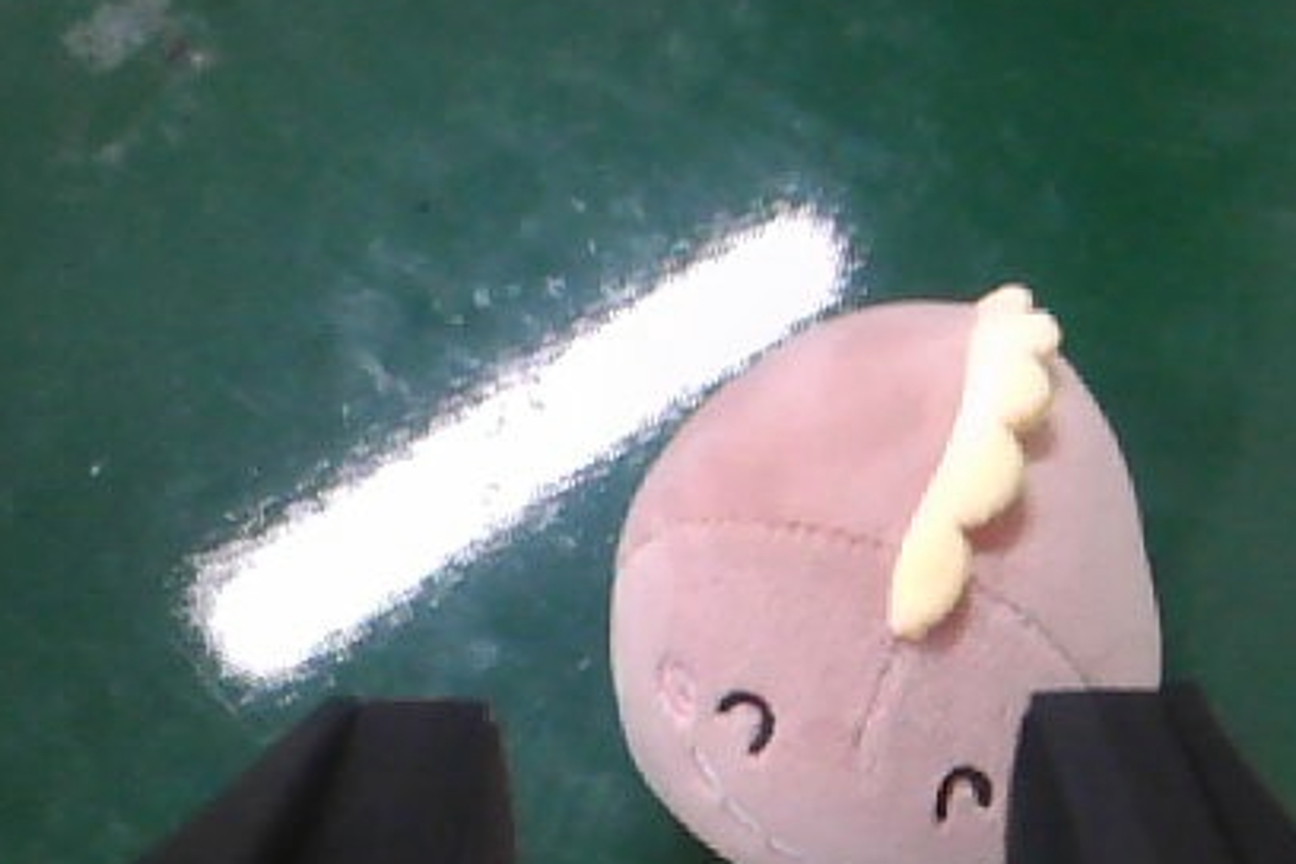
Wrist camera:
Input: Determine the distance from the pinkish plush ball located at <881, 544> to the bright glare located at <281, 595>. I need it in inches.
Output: 5.2 in.
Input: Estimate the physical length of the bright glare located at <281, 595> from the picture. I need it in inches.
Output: 5.6 in.
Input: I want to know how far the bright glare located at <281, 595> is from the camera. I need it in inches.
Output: 11.2 in.
